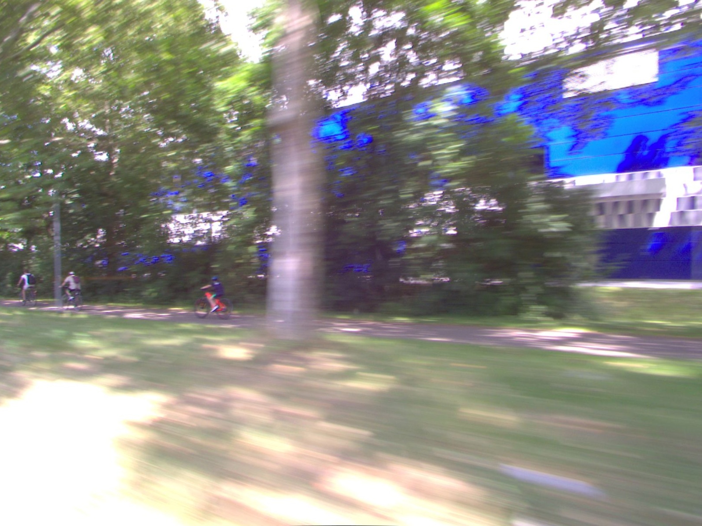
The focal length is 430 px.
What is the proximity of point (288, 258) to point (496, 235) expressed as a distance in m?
9.63

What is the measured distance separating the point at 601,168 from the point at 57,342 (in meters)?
28.9

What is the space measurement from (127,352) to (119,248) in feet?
72.3

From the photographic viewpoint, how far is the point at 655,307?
1812 cm

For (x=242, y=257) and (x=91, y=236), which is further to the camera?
(x=91, y=236)

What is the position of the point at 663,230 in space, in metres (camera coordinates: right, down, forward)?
(17.85, -1.76, 25.08)

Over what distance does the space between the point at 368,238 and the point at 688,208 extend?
20.3m

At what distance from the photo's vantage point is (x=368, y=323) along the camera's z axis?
14119 mm

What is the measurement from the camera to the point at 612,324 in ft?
46.8

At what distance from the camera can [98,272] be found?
1087 inches

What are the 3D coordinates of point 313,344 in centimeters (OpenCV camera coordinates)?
(-55, 114, 626)

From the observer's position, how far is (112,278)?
26.3m

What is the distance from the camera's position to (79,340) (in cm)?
697

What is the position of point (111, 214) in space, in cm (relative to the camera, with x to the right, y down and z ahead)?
(-1317, -259, 2346)

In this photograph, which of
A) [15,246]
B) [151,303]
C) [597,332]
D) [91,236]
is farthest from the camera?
[15,246]

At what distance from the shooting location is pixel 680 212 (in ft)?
81.0

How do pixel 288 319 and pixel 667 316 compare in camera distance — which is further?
pixel 667 316

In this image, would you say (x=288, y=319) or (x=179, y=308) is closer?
(x=288, y=319)

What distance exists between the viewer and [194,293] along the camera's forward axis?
73.9ft

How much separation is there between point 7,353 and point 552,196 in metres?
14.7

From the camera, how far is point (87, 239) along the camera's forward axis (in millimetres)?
28538

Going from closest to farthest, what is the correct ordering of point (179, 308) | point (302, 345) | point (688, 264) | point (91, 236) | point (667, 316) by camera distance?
point (302, 345) → point (667, 316) → point (179, 308) → point (688, 264) → point (91, 236)

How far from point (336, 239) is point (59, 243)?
23386 mm
